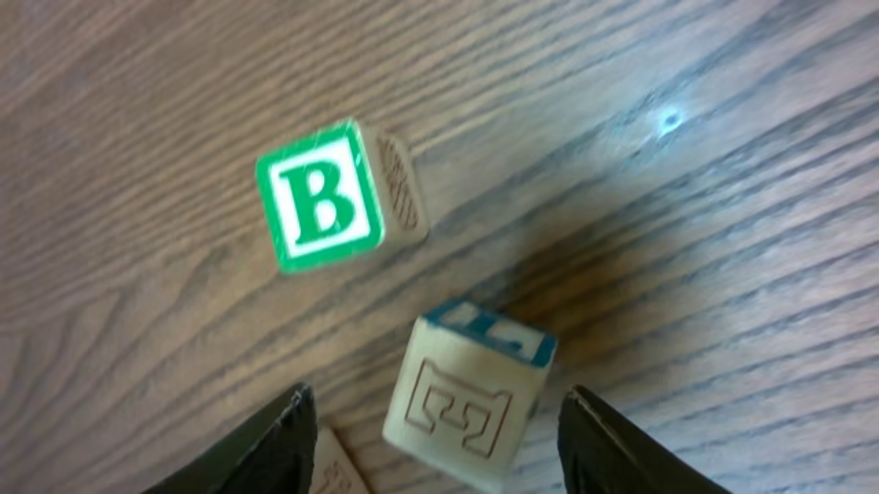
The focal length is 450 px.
Q: lateral offset of the white block at pixel (477, 361) from the end effector's fingertips.
-> 0.9 cm right
